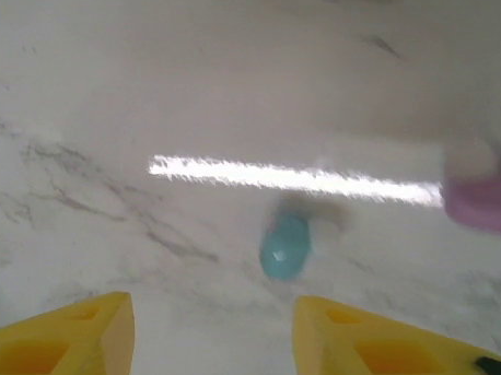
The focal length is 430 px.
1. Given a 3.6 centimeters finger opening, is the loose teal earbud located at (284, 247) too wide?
No
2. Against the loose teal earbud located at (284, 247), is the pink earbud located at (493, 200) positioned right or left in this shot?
right
